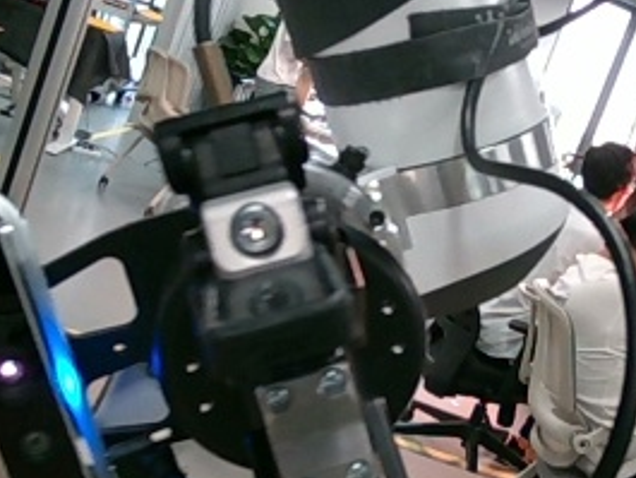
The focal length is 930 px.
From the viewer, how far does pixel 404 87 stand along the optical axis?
35.6cm

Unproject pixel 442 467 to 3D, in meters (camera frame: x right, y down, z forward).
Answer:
(0.176, 0.320, 1.292)

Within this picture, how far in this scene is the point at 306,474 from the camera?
194 mm

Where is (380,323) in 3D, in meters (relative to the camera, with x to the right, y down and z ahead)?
(0.015, 0.020, 0.224)

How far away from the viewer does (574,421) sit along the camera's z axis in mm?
2478

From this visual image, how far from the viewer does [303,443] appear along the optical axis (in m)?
0.193

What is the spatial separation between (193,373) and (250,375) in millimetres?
27

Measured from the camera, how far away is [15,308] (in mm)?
182

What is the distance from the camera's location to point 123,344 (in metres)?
0.222

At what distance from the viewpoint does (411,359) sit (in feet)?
0.748

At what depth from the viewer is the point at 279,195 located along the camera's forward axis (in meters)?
0.197

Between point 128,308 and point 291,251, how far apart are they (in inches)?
2.07

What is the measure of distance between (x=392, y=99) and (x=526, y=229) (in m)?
0.073

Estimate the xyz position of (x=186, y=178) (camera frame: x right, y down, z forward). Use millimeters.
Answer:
(-27, -13, 202)

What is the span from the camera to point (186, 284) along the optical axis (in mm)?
206
